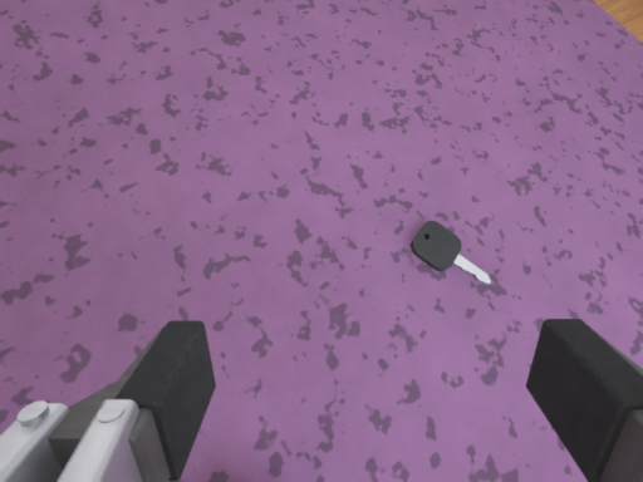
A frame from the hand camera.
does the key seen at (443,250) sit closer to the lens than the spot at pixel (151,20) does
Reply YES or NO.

YES.

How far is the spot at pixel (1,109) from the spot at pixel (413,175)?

approx 23.6 centimetres

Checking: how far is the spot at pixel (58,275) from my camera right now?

Close to 16.5 centimetres.

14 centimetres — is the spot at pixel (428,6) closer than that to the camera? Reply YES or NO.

NO.

